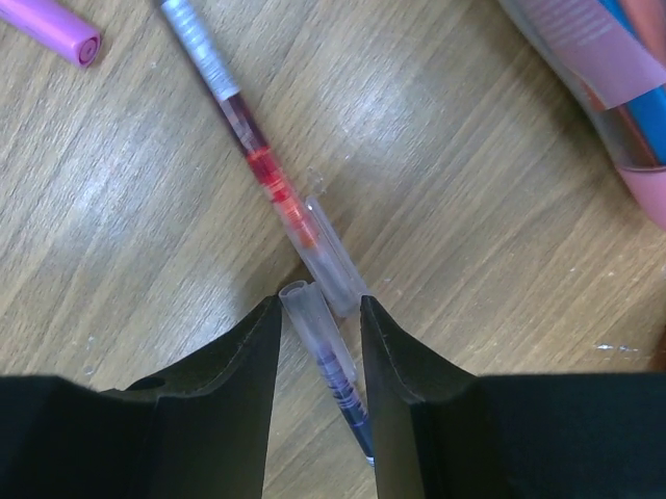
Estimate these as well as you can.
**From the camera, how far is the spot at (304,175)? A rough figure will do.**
Roughly 14 cm.

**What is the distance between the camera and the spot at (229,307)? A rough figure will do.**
Roughly 15 cm.

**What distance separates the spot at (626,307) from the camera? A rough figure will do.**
Roughly 17 cm.

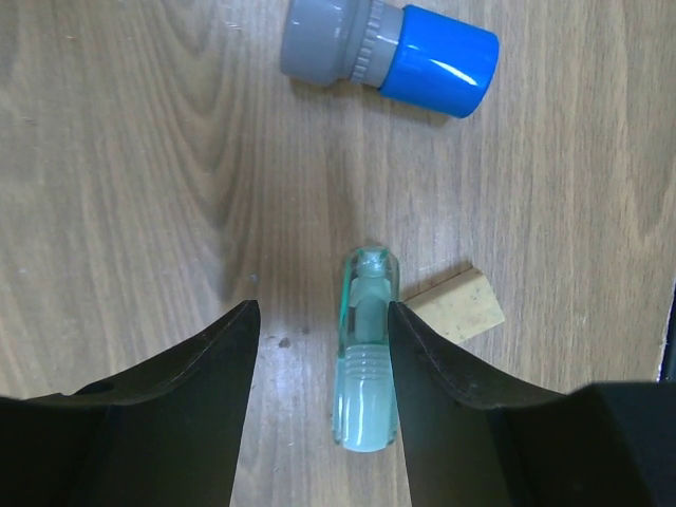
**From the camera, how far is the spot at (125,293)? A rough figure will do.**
Roughly 16 cm.

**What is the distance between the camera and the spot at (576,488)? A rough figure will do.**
Roughly 4 cm.

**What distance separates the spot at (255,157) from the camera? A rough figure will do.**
Roughly 15 cm.

